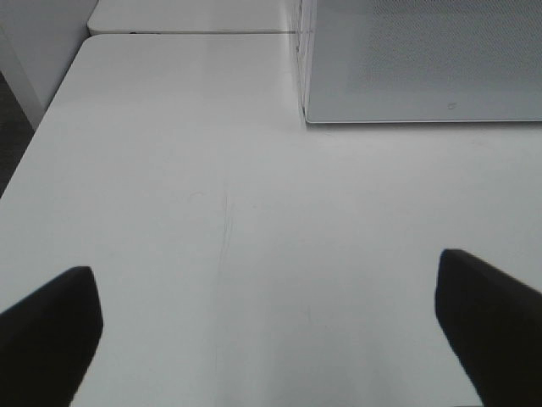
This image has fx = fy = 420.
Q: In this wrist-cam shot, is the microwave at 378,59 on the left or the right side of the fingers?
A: right
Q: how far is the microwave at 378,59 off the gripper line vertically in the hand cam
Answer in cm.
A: up 3.7 centimeters
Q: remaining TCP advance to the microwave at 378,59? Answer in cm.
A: 37.6 centimeters
